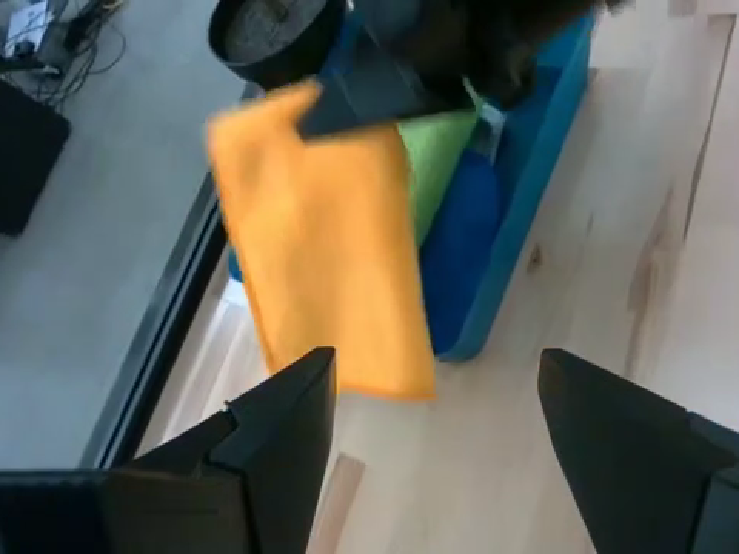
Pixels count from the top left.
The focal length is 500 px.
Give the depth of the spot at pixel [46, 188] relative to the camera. roughly 2399 millimeters
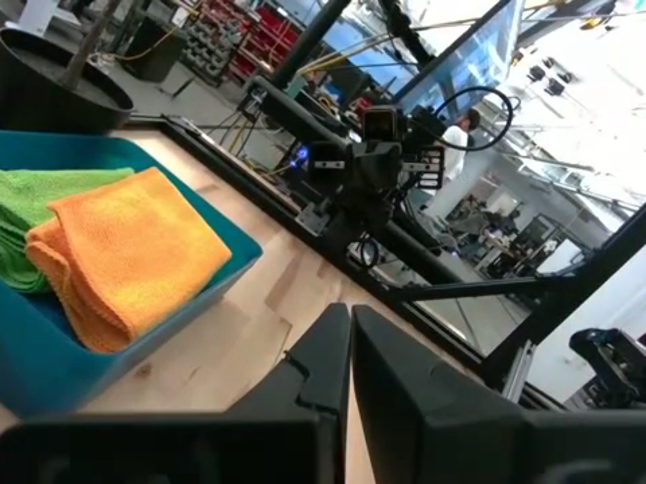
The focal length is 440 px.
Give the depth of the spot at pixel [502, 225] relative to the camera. roughly 3588 millimeters
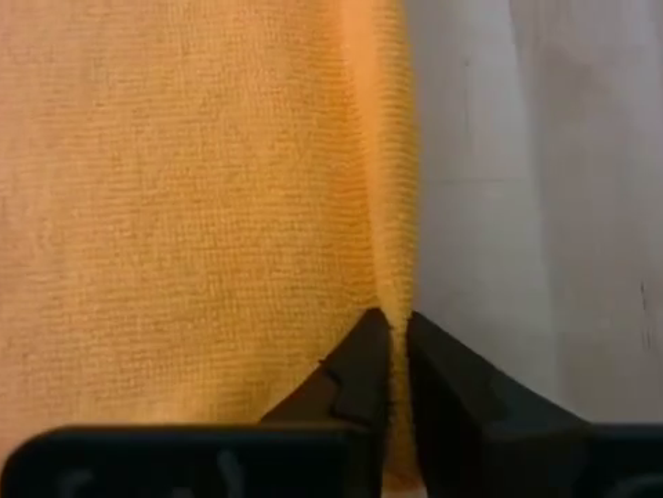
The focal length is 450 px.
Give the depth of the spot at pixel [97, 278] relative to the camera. roughly 103 millimeters
